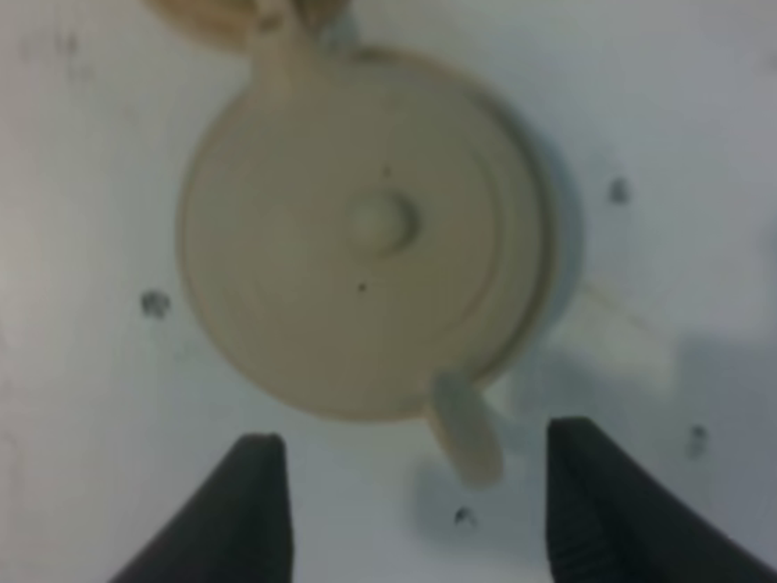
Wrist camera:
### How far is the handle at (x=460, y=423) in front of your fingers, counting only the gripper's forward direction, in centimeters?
10.3

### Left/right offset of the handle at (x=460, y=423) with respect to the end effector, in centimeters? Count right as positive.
+2.5

